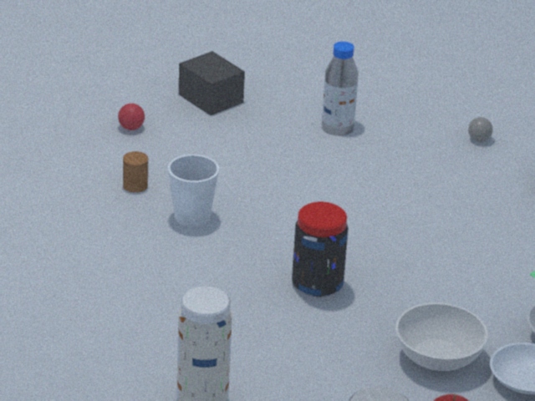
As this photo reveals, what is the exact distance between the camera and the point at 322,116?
2.789 metres

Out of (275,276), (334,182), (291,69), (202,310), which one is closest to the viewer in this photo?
(202,310)

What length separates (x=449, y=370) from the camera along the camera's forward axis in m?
2.314

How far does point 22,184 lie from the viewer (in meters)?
2.637

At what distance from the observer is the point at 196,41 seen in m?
3.003

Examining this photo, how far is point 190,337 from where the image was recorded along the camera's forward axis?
7.151 ft

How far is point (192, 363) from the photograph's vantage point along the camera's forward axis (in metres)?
2.199

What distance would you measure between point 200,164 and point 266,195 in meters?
0.119

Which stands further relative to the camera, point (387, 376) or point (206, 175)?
point (206, 175)

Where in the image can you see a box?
(211,83)

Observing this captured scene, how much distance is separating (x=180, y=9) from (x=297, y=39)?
0.208m

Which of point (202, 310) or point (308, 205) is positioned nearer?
point (202, 310)

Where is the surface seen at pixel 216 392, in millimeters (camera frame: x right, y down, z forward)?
(-61, 226, 2225)

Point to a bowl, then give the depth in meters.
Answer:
(440, 336), 2.379 meters

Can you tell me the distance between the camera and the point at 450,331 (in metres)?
2.379

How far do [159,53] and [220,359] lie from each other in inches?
34.52

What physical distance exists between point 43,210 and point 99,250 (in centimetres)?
12.3

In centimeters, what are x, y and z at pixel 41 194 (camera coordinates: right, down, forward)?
(-31.4, -0.9, 261.9)

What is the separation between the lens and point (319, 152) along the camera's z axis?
8.997ft
